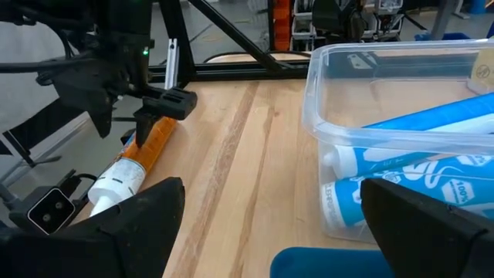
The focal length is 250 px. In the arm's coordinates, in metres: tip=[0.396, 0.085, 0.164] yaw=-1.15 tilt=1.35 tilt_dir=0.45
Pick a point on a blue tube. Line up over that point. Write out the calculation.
Blue tube: at (465, 116)
Going straight down, the gripper lands: below the picture
Offset right in the picture ≈ 0.192 m
Offset up in the picture ≈ 0.132 m
Picture right, in the arm's axes = (cos(yaw), sin(yaw)) = (cos(-1.15), sin(-1.15)) = (0.408, -0.913)
Picture up, in the arm's axes = (-sin(yaw), cos(yaw)) = (0.913, 0.408)
Move = offset right × picture right + offset up × picture up = 0.192 × (0.408, -0.913) + 0.132 × (0.913, 0.408) = (0.199, -0.121) m
Goal = tip + move = (0.396, 0.085) + (0.199, -0.121) = (0.595, -0.036) m
Length of the move = √(0.199² + (-0.121)²) = 0.233 m
Lined up already (within 0.02 m)? 0.233 ≥ 0.02, so no
